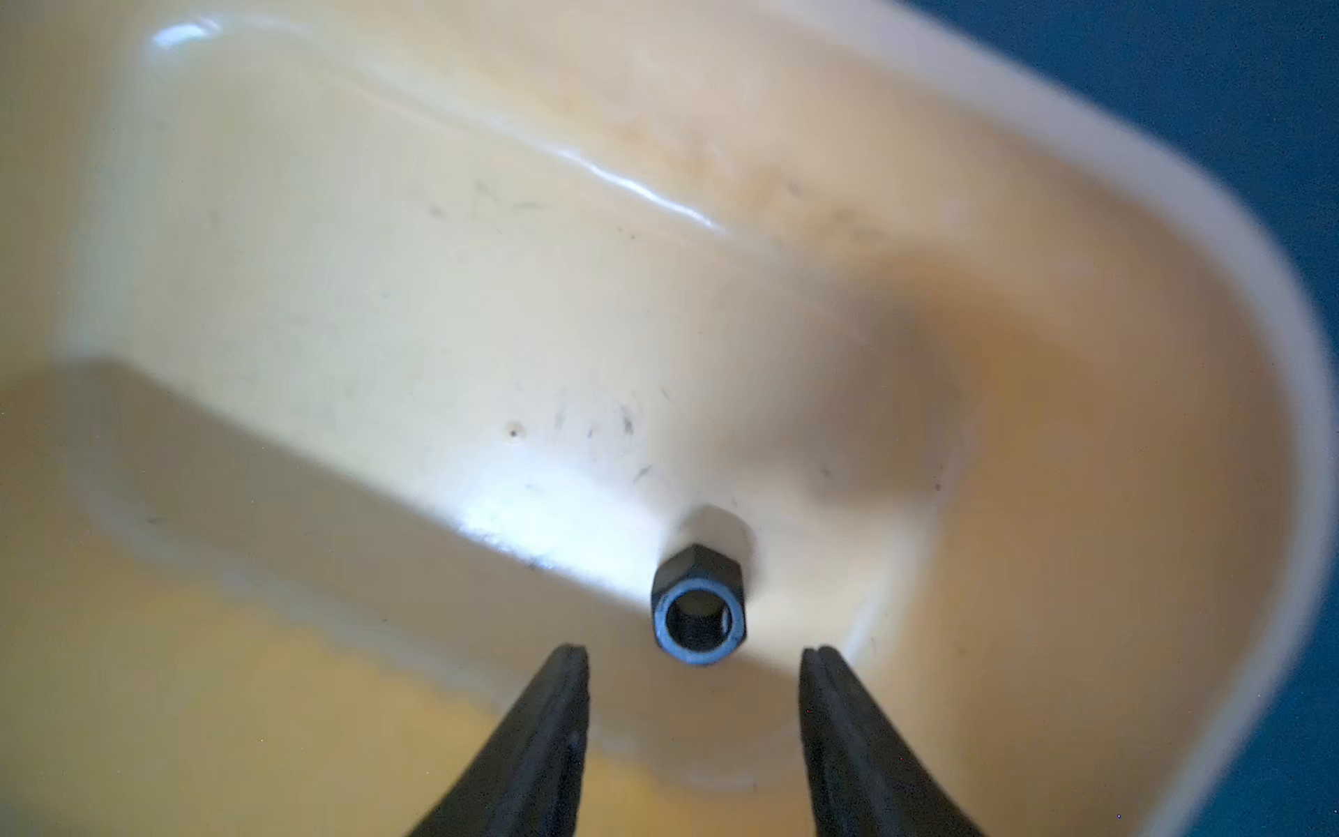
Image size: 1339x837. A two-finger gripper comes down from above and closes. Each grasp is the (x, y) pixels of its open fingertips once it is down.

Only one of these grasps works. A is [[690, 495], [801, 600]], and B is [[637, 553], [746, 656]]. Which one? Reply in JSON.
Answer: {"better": "B", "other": "slips"}

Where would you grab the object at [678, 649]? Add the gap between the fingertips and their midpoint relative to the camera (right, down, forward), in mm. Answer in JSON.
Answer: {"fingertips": [[612, 597], [783, 594]], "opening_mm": 47, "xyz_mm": [4, 47, 128]}

